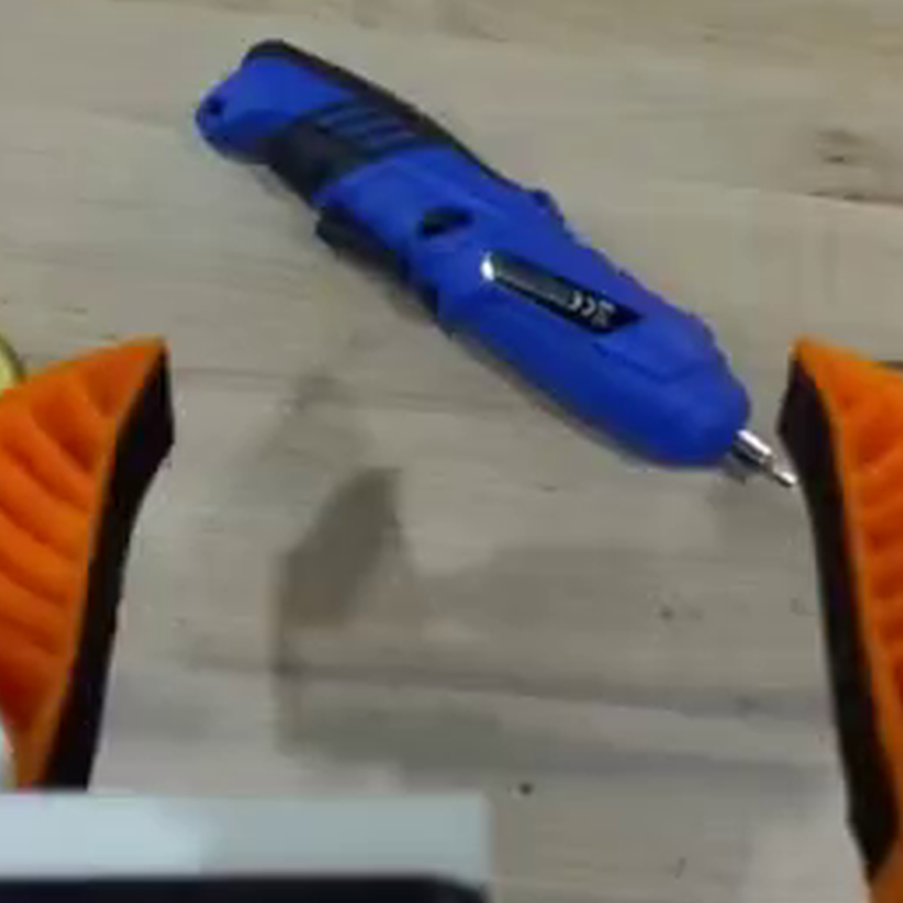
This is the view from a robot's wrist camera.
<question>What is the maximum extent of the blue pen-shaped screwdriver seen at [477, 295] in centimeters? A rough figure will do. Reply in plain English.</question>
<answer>I make the blue pen-shaped screwdriver seen at [477, 295] about 22 centimeters.</answer>
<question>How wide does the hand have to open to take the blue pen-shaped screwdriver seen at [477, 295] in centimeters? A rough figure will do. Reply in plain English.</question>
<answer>Probably around 5 centimeters.</answer>
